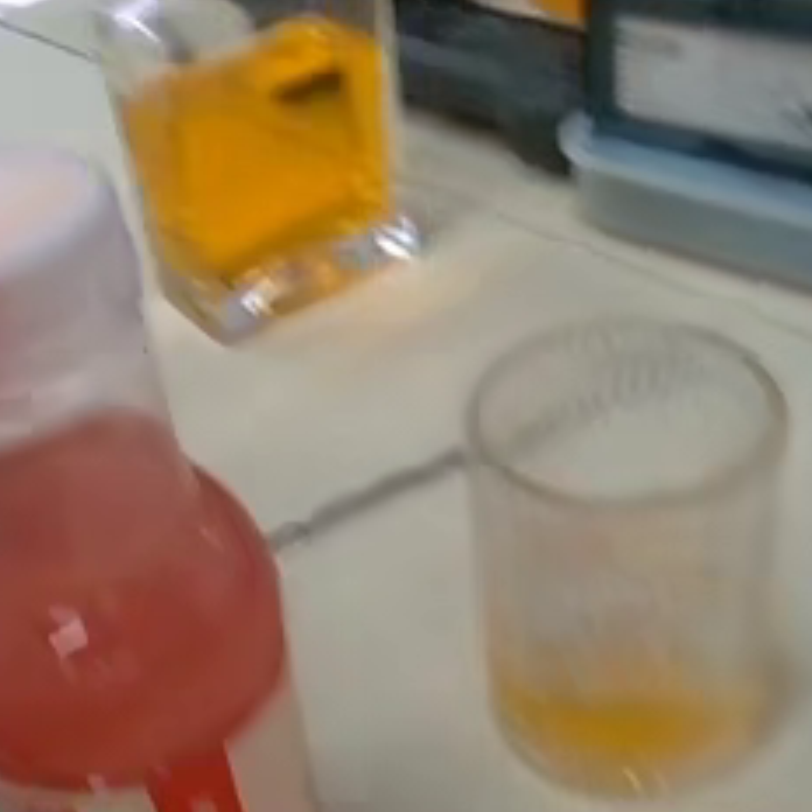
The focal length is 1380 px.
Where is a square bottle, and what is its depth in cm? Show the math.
Position in the image: (264, 120)
Edge pixels: (128, 145), (394, 71)
Size in pixels = √((394 − 128)² + (145 − 71)²) = 276 px
Physical size ≈ 9.8 cm
Depth = focal length × physical size ÷ size in pixels = 1380 × 9.8 ÷ 276 = 49.0 cm
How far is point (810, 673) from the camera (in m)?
0.348
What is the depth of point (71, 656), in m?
0.216
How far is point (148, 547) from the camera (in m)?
0.216
